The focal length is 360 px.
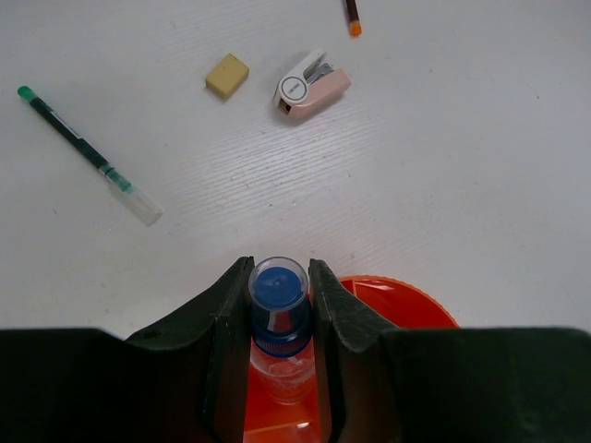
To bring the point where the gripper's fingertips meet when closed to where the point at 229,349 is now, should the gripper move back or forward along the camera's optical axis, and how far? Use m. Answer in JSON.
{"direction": "back", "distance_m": 0.063}

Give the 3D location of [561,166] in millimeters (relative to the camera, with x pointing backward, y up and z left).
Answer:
(-371, 62, -273)

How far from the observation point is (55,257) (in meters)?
0.266

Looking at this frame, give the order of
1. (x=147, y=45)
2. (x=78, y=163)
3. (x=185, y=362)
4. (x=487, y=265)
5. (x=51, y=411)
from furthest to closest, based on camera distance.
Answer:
(x=487, y=265) > (x=147, y=45) > (x=78, y=163) > (x=185, y=362) > (x=51, y=411)

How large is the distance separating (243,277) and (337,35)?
0.303 meters

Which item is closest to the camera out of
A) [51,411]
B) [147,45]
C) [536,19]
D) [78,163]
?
[51,411]

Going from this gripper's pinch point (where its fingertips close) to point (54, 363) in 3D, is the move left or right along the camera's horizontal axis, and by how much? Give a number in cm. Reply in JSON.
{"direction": "left", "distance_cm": 1.6}

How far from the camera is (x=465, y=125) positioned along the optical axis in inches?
13.94

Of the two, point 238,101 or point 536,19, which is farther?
point 536,19

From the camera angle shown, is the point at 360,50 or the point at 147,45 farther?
the point at 360,50

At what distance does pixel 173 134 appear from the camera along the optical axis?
11.66 inches

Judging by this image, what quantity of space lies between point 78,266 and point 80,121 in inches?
4.50

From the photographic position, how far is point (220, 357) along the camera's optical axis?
77 millimetres

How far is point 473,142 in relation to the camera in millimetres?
353

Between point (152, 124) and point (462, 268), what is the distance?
0.977 ft

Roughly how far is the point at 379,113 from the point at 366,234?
116mm

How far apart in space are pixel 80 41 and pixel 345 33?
0.231 metres

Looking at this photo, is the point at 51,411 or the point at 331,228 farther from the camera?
the point at 331,228

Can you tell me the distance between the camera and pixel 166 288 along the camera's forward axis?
0.278 metres

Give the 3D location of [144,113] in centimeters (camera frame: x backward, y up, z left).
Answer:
(-29.4, 9.3, 12.6)

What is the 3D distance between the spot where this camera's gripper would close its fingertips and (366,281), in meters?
0.079

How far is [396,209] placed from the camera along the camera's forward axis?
326 millimetres

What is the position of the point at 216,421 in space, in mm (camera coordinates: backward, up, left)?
(-74, -40, 17)

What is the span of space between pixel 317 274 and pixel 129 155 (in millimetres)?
230

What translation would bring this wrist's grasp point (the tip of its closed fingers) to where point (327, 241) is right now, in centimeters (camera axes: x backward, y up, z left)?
(-15.9, 0.4, -3.1)

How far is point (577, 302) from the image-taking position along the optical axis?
348 mm

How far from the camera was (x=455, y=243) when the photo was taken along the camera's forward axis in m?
0.332
